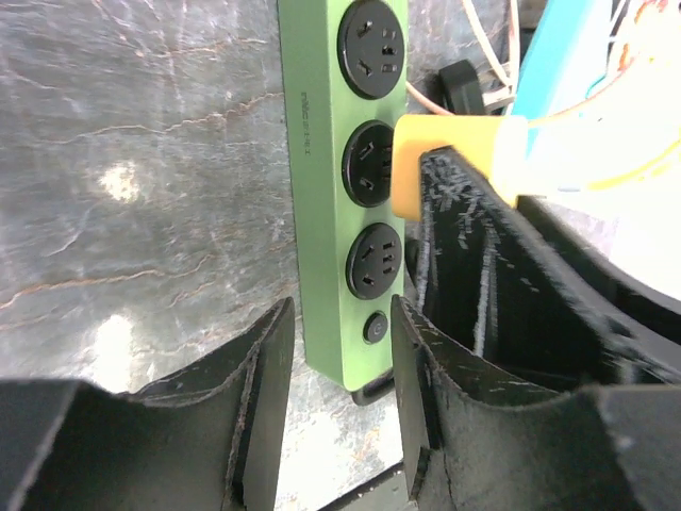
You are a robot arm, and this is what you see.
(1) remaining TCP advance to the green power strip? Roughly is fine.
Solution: 16 millimetres
